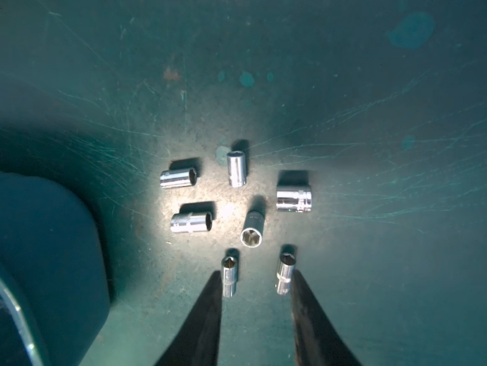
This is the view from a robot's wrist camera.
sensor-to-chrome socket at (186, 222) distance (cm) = 14.4
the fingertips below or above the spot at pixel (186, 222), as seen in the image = below
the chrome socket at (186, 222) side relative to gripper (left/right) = left
